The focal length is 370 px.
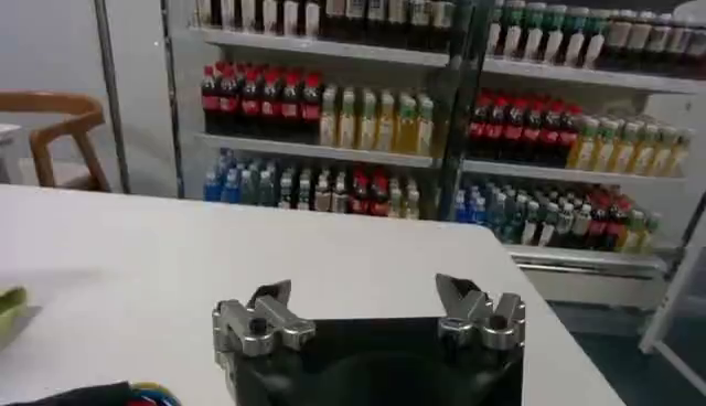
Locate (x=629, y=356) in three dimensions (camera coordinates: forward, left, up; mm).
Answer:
(1497, -1129, -609)

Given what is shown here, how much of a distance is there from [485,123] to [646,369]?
1.18m

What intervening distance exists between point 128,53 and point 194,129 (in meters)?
0.83

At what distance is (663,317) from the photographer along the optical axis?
1.45m

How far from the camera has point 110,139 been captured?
1.95 meters

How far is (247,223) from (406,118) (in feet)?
2.92

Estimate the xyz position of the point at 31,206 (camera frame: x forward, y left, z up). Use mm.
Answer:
(591, 533, 5)

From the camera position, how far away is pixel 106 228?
55.3cm

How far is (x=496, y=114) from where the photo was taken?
1.34m

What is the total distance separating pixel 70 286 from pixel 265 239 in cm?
24.6

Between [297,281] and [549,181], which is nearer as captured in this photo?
[297,281]

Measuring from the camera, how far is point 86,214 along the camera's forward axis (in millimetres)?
586

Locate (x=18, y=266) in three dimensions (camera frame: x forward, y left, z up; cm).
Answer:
(45.0, 42.1, -7.0)

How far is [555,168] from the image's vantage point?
1.38 m

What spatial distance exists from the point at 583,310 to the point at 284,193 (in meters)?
1.33

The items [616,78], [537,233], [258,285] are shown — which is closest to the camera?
[258,285]

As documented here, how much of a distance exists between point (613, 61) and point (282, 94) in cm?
118.9

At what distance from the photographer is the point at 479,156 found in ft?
4.54

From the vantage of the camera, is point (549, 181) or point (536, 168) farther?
point (549, 181)

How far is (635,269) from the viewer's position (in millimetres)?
1464

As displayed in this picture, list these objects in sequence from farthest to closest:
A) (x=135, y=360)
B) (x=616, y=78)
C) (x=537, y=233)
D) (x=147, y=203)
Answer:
(x=537, y=233) > (x=616, y=78) > (x=147, y=203) > (x=135, y=360)

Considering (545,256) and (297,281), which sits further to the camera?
(545,256)

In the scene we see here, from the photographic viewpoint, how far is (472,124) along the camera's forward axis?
1.33 meters
